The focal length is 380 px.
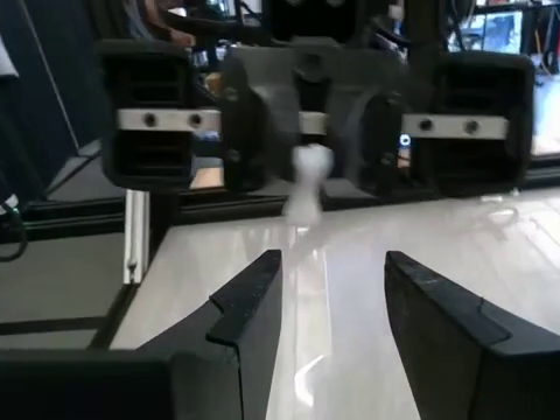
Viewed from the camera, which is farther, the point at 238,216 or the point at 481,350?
the point at 238,216

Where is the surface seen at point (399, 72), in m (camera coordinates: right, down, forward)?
(0.047, -0.053, 0.145)

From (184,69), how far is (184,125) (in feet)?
0.08

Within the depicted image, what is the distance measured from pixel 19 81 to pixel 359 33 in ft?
9.48

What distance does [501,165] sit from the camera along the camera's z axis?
16.7cm

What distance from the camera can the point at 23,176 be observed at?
245.7 centimetres

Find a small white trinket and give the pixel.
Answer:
(308,184)

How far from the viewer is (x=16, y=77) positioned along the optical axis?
243.7 cm

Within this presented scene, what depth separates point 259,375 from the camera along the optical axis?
0.251 ft

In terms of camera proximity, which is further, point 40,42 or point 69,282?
point 40,42

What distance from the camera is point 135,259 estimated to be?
445mm

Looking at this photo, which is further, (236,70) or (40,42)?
(40,42)

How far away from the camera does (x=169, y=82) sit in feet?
0.54

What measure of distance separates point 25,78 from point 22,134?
1.175 ft

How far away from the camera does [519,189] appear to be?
19.11 inches

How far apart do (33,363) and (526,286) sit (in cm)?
39.9

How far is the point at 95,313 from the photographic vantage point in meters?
0.39

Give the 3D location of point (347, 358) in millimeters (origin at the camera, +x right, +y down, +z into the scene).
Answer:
(54, 119, 302)
